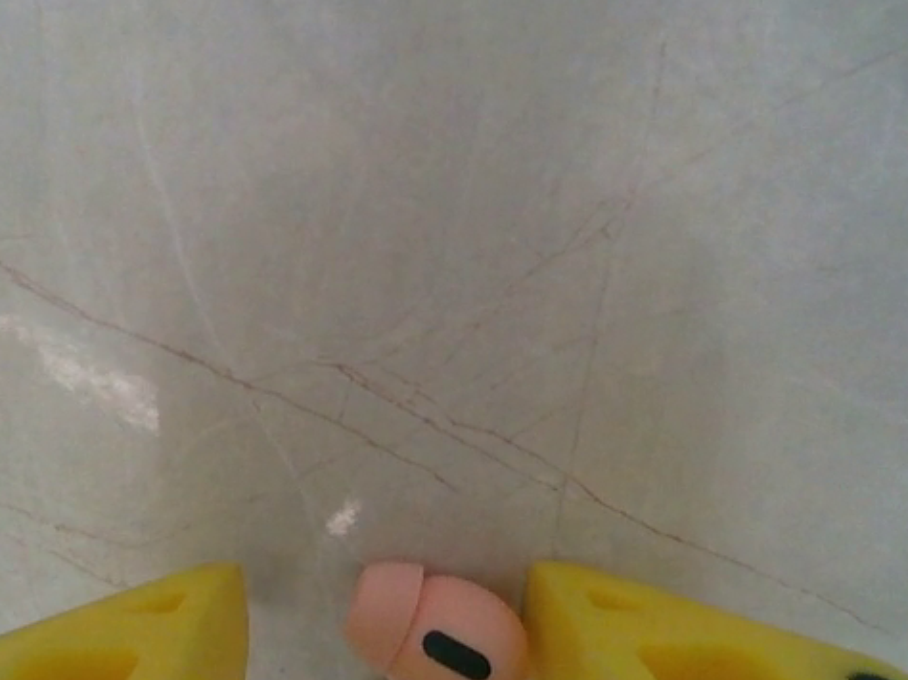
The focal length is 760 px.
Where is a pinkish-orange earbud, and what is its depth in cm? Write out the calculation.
Location: (439, 634)
Endpoints: (367, 663), (525, 646)
Apparent span = sqrt((525 - 367)**2 + (663 - 646)**2) = 159 px
True span ~ 1.8 cm
Depth = focal length * true span / apparent span = 760 * 1.8 / 159 = 8.6 cm
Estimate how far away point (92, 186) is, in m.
0.077
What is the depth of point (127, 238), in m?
0.079
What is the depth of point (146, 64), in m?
0.071
